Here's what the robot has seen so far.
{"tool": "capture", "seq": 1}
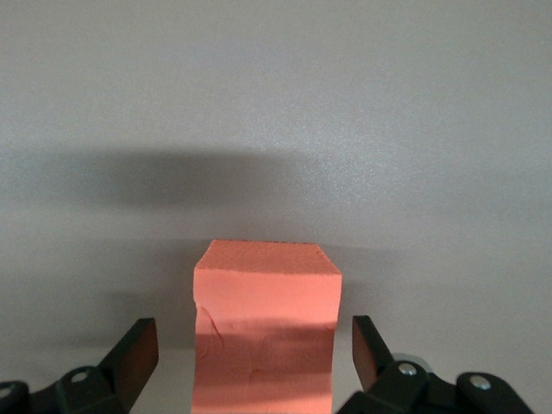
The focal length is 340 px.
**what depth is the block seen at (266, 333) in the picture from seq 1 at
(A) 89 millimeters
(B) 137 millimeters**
B

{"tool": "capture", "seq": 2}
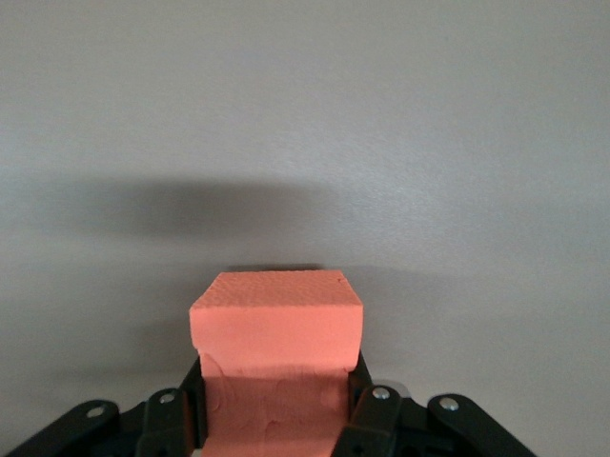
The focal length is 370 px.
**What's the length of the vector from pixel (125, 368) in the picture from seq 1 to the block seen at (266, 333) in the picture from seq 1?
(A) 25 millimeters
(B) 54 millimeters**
B

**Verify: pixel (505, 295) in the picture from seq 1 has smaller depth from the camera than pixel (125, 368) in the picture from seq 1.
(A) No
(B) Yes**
A

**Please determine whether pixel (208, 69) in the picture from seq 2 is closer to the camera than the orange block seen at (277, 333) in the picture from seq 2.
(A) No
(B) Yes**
A

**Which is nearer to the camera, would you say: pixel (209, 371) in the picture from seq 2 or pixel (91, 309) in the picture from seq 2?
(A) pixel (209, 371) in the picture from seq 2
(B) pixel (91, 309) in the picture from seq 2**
A

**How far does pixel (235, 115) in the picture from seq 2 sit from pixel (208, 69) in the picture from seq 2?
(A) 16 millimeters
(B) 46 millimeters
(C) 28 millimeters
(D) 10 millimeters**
C

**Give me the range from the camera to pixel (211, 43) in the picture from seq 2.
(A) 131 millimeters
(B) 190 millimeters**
B

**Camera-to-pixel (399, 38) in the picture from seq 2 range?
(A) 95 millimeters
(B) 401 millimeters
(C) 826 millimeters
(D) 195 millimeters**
D

